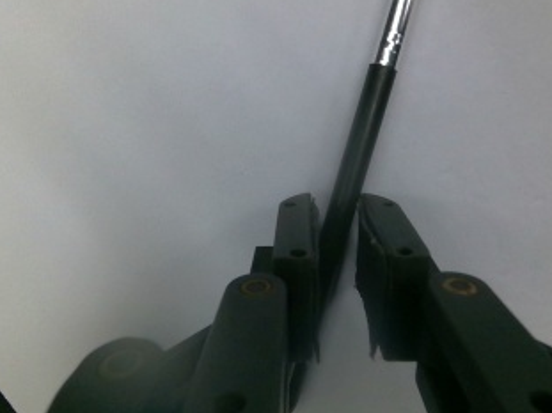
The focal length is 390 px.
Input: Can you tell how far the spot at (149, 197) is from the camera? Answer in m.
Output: 0.115 m
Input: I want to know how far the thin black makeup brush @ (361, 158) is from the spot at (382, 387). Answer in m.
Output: 0.068 m
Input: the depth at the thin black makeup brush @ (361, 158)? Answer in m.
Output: 0.103 m
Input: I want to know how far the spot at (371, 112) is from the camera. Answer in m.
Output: 0.101 m
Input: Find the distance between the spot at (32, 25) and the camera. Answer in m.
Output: 0.113 m
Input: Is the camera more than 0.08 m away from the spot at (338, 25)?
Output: yes
